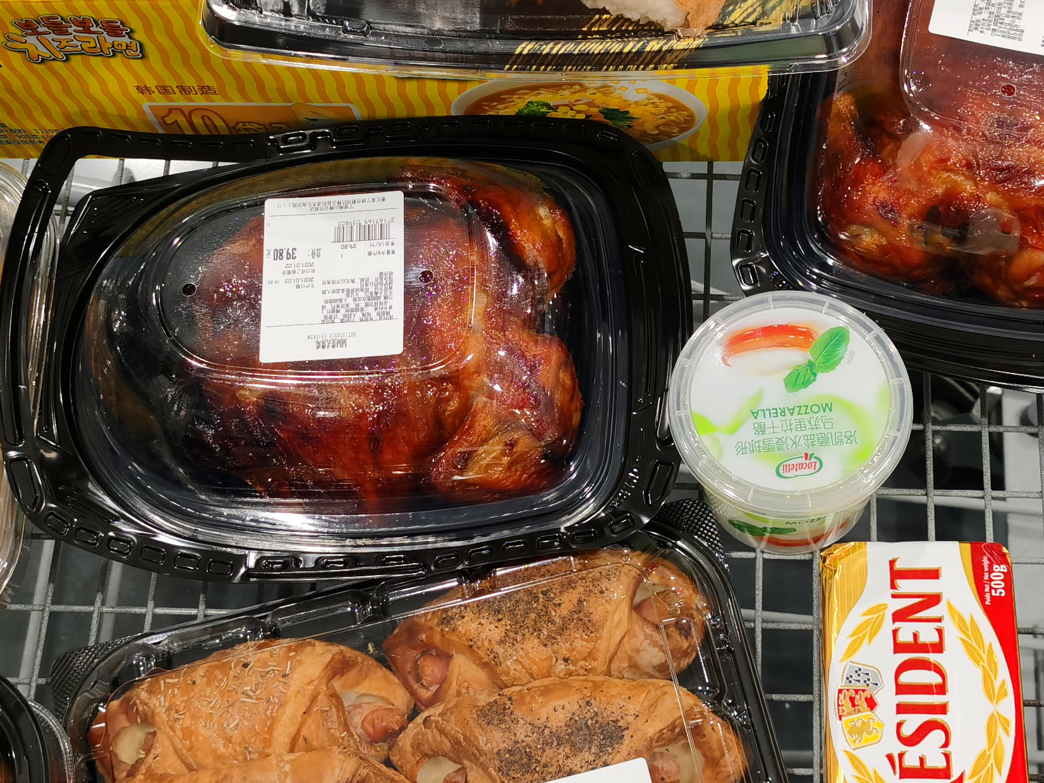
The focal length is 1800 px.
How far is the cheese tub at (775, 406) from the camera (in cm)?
79.2
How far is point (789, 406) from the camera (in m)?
0.761
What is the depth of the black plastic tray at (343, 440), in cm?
79.6
